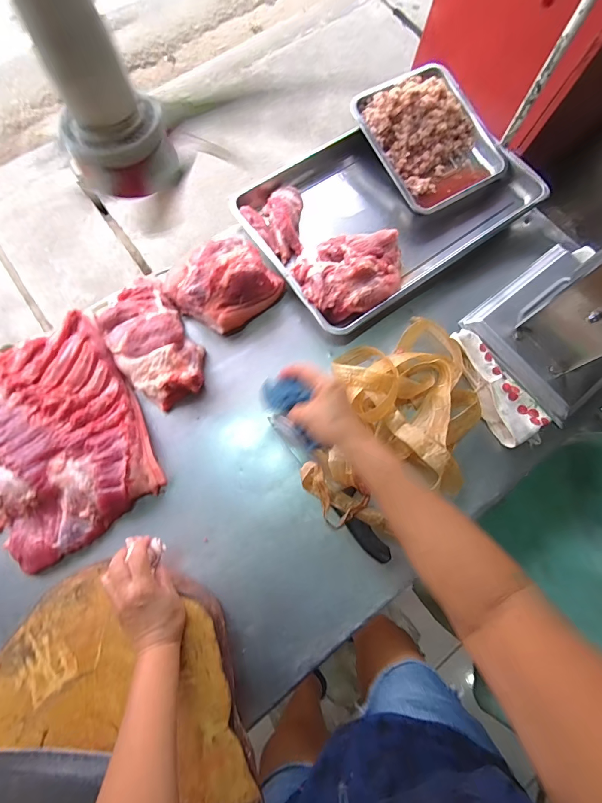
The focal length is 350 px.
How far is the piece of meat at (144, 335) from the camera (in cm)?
65.2
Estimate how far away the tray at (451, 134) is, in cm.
75.2
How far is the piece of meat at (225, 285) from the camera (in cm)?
67.7
